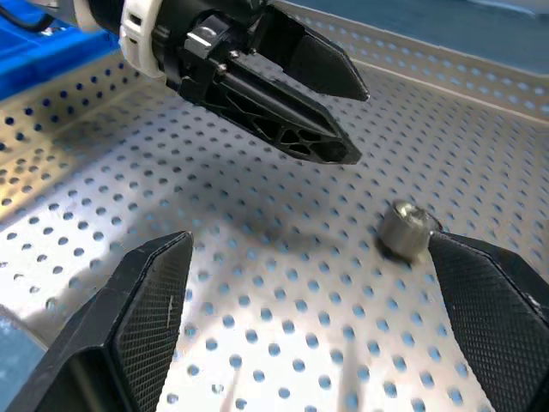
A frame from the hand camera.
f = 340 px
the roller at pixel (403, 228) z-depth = 213 mm
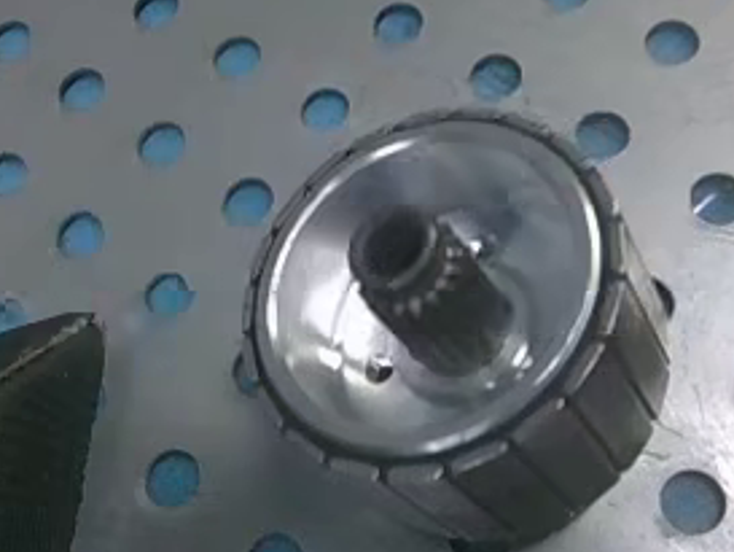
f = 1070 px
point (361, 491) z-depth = 109 mm
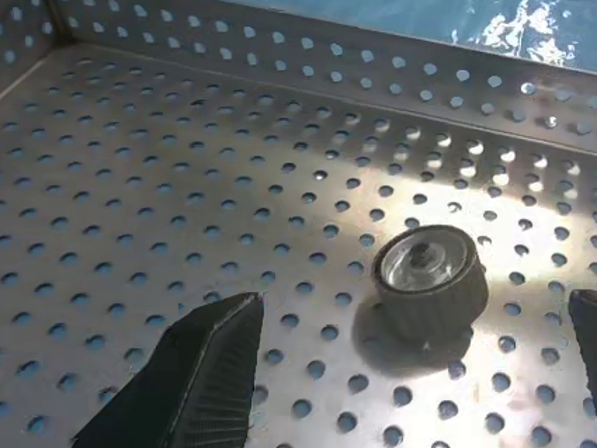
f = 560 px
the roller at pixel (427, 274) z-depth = 173 mm
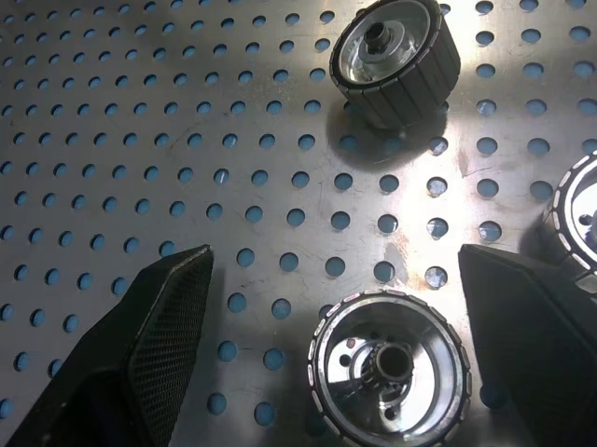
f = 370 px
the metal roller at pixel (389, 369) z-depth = 82 mm
